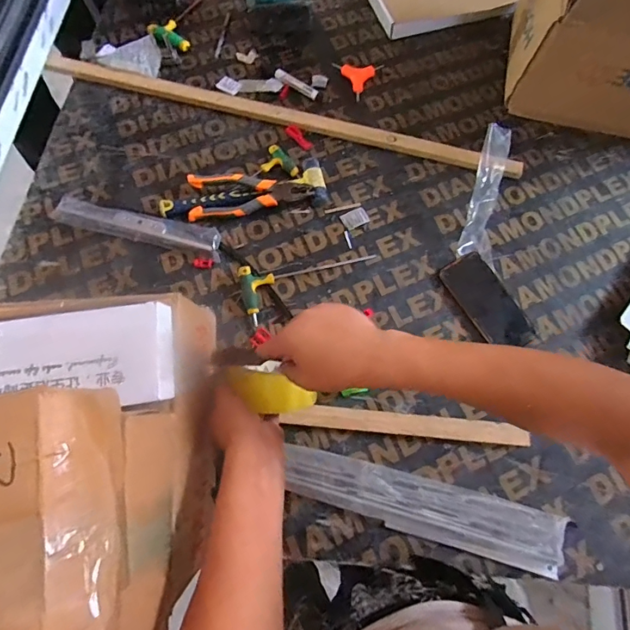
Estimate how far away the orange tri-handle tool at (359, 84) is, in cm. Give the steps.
Edges: (337, 67), (382, 67)
Real size across the view ≈ 8.3 cm
Size in pixels = 382 - 337 = 45 px
Focal length ≈ 430 px
Distance from the camera = focal length × real size / size in pixels = 430 × 8.3 / 45 = 79.3 cm
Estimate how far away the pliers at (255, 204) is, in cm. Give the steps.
Edges: (186, 218), (310, 185)
Real size across the view ≈ 20.0 cm
Size in pixels = √((310 - 186)² + (218 - 185)²) = 128 px
Distance from the camera = focal length × real size / size in pixels = 430 × 20.0 / 128 = 67.2 cm
